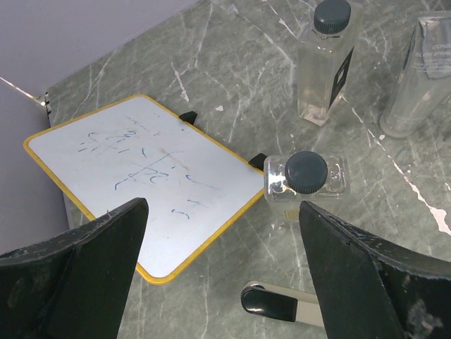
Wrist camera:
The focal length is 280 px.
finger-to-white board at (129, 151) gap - 29 centimeters
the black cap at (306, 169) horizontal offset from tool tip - right 7 centimeters
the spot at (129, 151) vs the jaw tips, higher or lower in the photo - higher
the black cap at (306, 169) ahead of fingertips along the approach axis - 7 centimeters
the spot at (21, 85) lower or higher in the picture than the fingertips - higher
